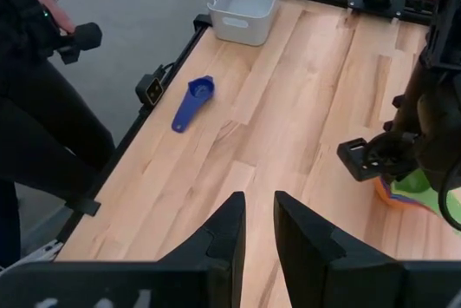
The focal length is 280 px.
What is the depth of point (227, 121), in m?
0.561
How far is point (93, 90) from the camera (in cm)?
170.5
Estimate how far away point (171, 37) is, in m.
1.884
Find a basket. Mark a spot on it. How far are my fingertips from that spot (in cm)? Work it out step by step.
Where the fingertips would meet: pixel (262, 202), depth ~ 10.9 cm
Basket: pixel (236, 21), depth ~ 60.4 cm
Forward = object depth - fingertip depth = 60.4 - 10.9 = 49.5 cm
Right of the fingertips ~ -0.8 cm
Down from the fingertips ~ -30.5 cm
Straight-line distance = sqrt(forward**2 + right**2 + down**2) = sqrt(49.5**2 + (-0.8)**2 + (-30.5)**2) = 58.1 cm
